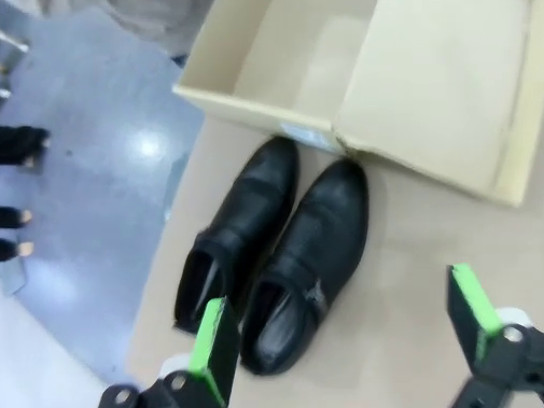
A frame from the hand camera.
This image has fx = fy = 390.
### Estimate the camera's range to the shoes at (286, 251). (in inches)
approximately 16.3 in

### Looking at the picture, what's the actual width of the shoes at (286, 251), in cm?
approximately 8.7 cm

